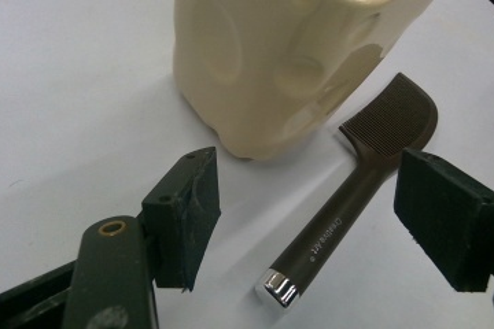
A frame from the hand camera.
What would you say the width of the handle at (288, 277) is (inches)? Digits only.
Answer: 0.7
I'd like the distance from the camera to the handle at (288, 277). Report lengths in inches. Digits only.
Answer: 5.1
